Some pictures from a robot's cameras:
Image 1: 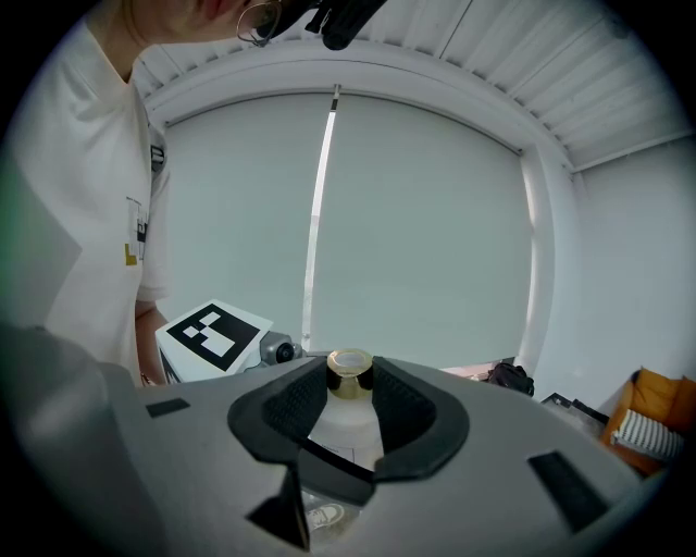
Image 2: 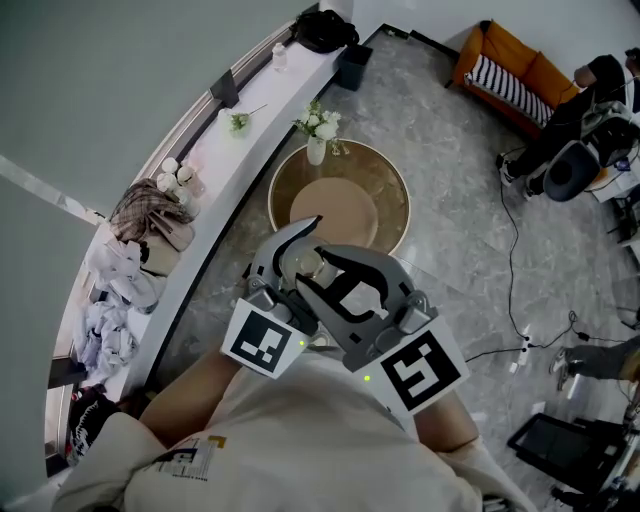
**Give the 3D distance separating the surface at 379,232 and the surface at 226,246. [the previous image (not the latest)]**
935 millimeters

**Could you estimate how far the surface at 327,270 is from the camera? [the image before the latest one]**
915 millimeters

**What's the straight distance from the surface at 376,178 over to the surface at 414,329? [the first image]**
954 millimeters

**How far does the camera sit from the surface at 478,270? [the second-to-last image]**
955 millimeters

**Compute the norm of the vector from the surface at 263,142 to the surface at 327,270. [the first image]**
992 millimeters

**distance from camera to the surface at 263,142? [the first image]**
847 millimeters

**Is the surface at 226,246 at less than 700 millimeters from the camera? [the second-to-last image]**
no

